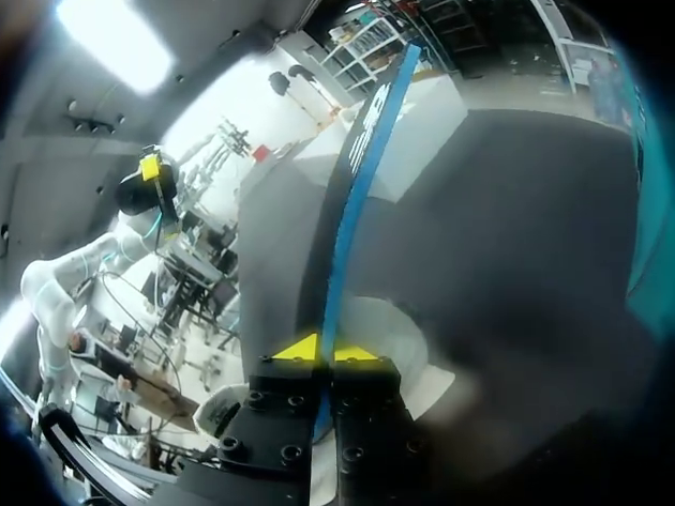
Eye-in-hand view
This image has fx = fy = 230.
(1) In this image, is the point at x=214, y=271 over 900 millimetres away from the camera? Return a boolean.
Solution: True
(2) In this image, is the point at x=434, y=152 over 620 millimetres away from the camera? Return a boolean.
Solution: False
(3) In this image, is the point at x=508, y=201 over 100 millimetres away from the camera? Return a boolean.
Solution: True
(4) In this image, is the point at x=267, y=431 over 110 millimetres away from the camera? Return a boolean.
Solution: False
(5) In this image, is the point at x=216, y=127 over 2000 millimetres away from the camera? Return a boolean.
Solution: False
(6) In this image, is the point at x=420, y=153 over 800 millimetres away from the camera? Return a boolean.
Solution: False
(7) How much is the distance from the point at x=214, y=271 to the point at x=434, y=152?
Solution: 2202 millimetres
(8) What's the range from the camera to the point at x=351, y=380?
Solution: 73 millimetres
